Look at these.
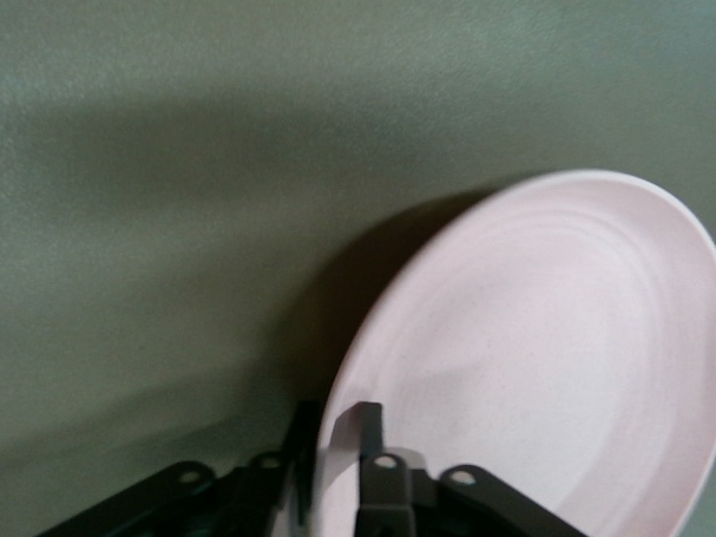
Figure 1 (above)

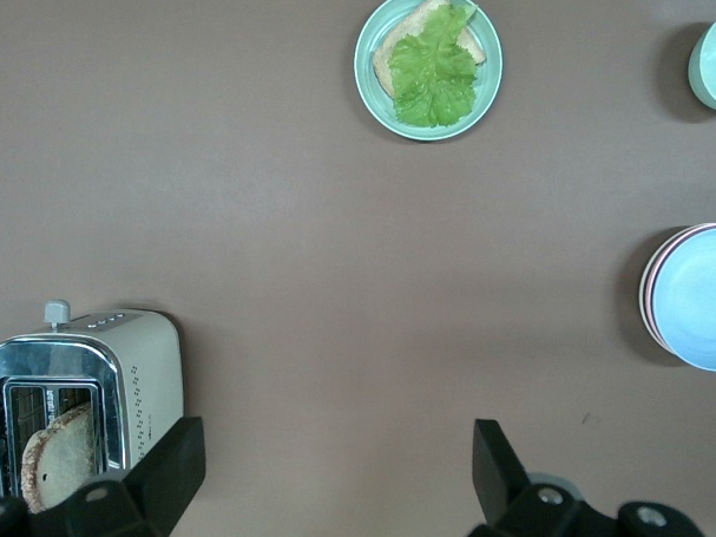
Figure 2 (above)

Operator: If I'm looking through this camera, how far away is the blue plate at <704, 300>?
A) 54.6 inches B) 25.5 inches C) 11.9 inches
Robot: B)
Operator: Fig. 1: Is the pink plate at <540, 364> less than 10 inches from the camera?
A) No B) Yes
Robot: B)
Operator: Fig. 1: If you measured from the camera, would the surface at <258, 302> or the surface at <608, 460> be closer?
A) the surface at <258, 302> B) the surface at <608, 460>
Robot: A)
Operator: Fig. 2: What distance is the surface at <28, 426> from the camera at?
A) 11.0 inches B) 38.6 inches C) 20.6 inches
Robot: C)
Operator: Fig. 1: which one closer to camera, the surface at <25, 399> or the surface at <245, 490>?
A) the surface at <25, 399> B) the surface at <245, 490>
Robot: B)
